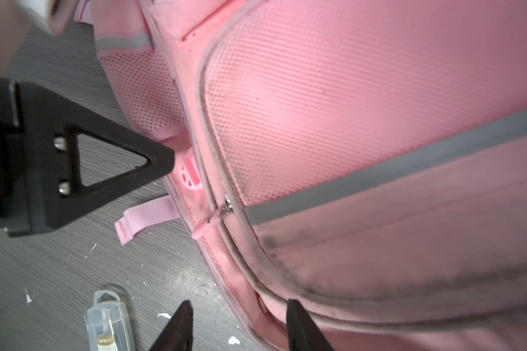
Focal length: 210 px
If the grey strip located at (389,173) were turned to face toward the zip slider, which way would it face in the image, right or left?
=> left
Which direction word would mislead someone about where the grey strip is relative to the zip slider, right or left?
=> left
